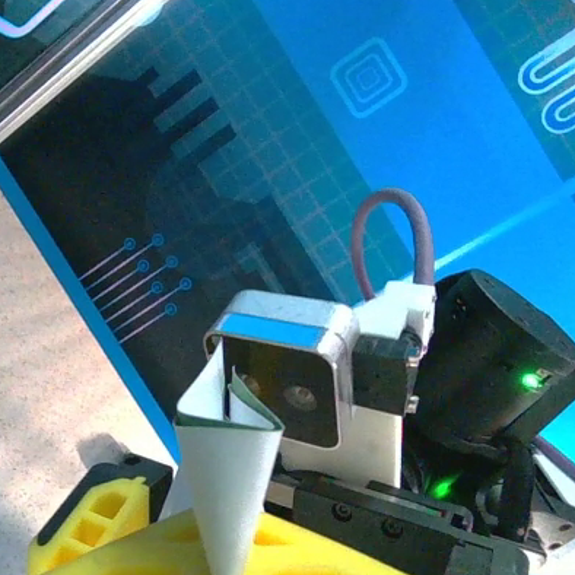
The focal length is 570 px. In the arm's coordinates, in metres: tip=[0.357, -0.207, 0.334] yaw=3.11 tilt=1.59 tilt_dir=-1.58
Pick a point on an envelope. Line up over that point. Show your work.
Envelope: at (232, 489)
Where the gripper would land: left of the image
Offset right in the image ~ -0.021 m, ignoring height (the point only appears right of the landing spot because of the viewpoint)
Offset up in the image ~ -0.020 m
Image right, in the arm's axes = (cos(yaw), sin(yaw)) = (cos(3.11), sin(3.11)) = (-1.000, 0.032)
Image up, in the arm's axes = (-sin(yaw), cos(yaw)) = (-0.032, -1.000)
Move = offset right * image right + offset up * image up = -0.021 * (-1.000, 0.032) + (-0.020) * (-0.032, -1.000) = (0.022, 0.019) m
New position = tip + move = (0.357, -0.207) + (0.022, 0.019) = (0.379, -0.188) m
Length of the move = sqrt(0.022**2 + 0.019**2) = 0.029 m
Lined up before moving (within 0.02 m)? 0.029 >= 0.02, so no
